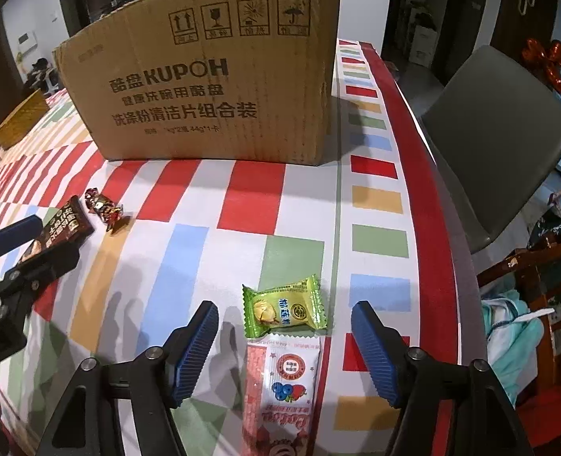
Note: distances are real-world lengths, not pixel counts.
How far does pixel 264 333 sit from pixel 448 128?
70.6 centimetres

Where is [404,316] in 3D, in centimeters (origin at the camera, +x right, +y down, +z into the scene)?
(7.6, 5.4, 12.9)

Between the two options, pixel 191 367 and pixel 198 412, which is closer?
pixel 191 367

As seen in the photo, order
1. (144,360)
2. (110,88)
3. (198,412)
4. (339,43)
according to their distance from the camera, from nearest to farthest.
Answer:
(144,360), (198,412), (110,88), (339,43)

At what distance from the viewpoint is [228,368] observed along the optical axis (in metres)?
0.118

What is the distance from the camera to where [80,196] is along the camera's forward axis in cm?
19.6

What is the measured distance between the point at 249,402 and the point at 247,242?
0.326 feet

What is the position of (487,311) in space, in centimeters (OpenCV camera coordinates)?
(32.4, 12.6, 26.1)

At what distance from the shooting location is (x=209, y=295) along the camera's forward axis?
141mm

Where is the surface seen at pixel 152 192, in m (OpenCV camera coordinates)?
(-0.111, -0.031, 0.189)

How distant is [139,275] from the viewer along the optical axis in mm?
149

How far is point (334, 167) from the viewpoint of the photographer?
19.5cm

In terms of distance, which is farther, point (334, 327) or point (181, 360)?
point (334, 327)

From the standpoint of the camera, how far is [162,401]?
0.168ft

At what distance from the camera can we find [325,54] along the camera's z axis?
4.35 inches

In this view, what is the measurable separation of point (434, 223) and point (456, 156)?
0.541 metres

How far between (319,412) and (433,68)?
365.3 centimetres

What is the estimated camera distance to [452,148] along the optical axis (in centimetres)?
52.9

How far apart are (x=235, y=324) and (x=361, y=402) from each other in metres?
0.086

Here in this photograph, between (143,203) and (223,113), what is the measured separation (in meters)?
0.100

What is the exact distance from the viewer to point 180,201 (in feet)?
0.597

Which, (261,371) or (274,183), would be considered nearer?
(261,371)

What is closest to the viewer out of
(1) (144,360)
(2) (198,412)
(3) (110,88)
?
(1) (144,360)
